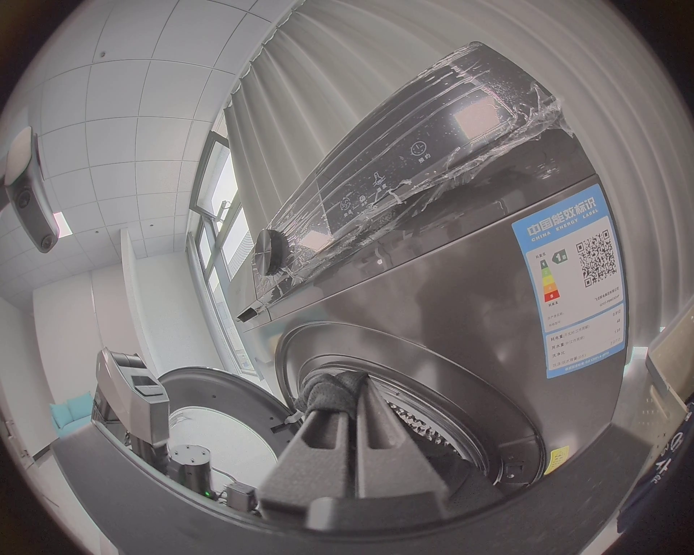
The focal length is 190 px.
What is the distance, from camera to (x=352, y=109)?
0.640 metres

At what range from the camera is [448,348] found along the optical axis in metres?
0.128

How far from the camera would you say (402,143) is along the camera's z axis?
0.109 metres

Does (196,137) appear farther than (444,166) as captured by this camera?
Yes

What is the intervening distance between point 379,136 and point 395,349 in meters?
0.180

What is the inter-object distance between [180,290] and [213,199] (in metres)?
1.917

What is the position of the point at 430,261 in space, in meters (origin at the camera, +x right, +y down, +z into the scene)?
(0.057, -0.011, 0.122)

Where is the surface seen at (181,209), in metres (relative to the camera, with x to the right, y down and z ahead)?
(-2.668, -1.101, 2.296)

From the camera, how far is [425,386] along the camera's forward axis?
0.155 metres

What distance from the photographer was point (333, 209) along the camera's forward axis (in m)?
0.156

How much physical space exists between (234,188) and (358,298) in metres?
2.281

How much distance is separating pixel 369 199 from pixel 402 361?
143 millimetres

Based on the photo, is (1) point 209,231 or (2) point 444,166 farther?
(1) point 209,231

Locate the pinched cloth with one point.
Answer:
(331, 389)

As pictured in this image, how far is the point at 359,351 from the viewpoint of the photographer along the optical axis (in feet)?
0.647

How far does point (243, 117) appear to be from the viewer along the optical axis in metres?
1.103

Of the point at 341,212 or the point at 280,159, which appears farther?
the point at 280,159

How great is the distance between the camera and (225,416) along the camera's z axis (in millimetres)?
296
